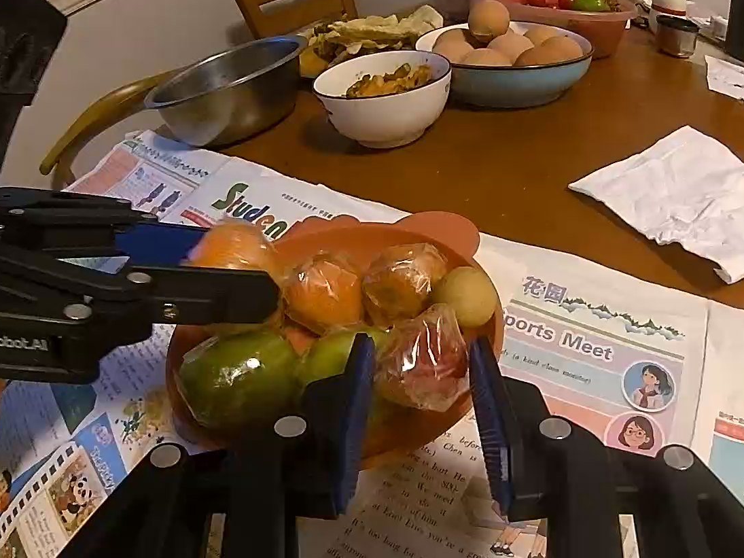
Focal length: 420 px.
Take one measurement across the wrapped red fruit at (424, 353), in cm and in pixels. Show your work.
Physical span: about 3.1 cm
Opposite edges: (418, 409), (430, 308)
Span in the image = sqrt((430 - 418)^2 + (409 - 308)^2) = 102 px
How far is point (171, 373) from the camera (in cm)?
16.2
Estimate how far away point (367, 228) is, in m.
0.222
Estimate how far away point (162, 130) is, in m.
0.449
